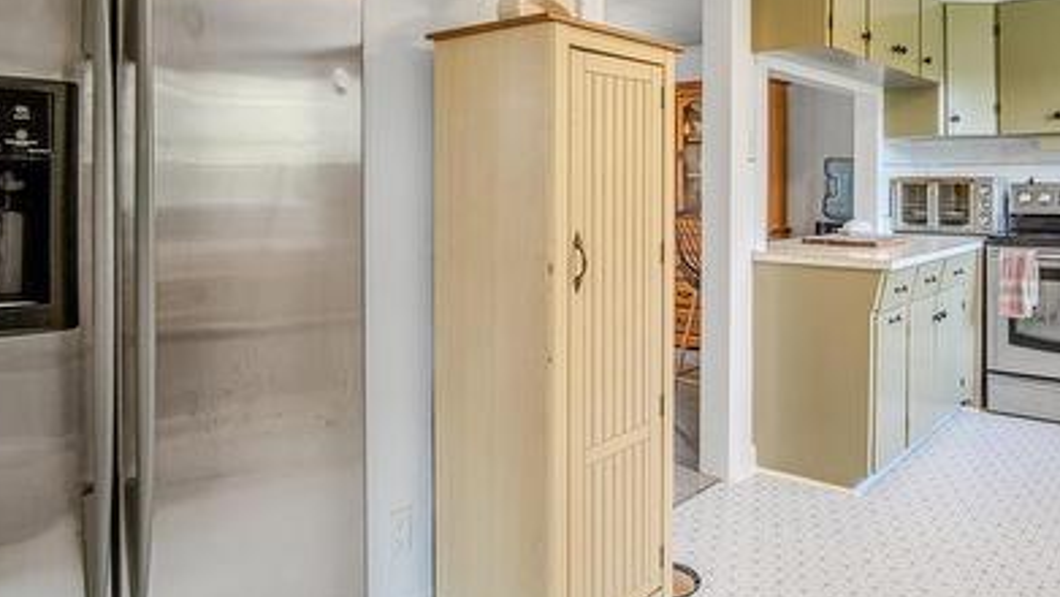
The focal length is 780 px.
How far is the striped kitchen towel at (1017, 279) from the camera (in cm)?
412.9
